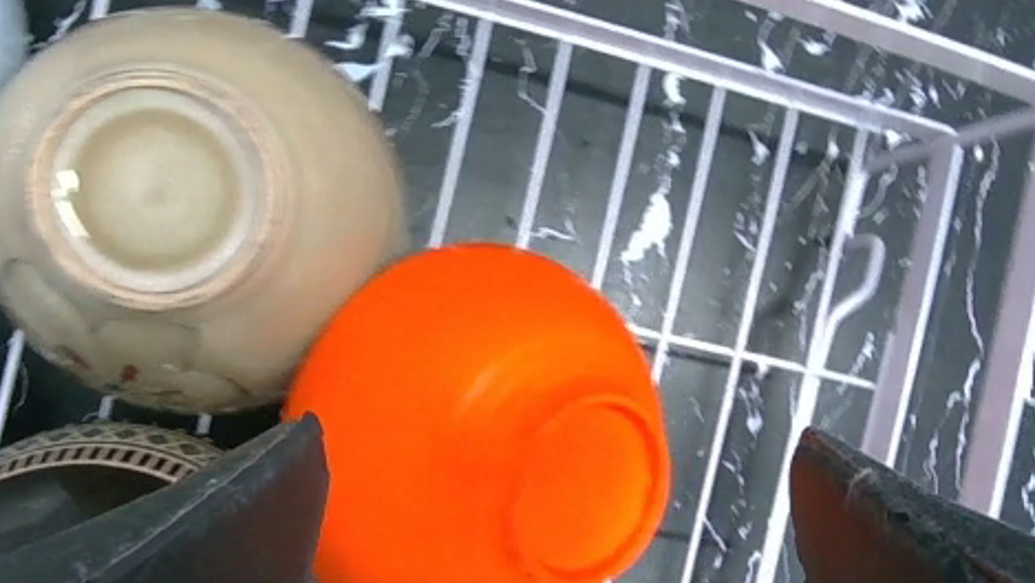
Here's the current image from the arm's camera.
How far should the jaws open to grab the bowl at pixel 186,195?
About 0.089 meters, judging by the image.

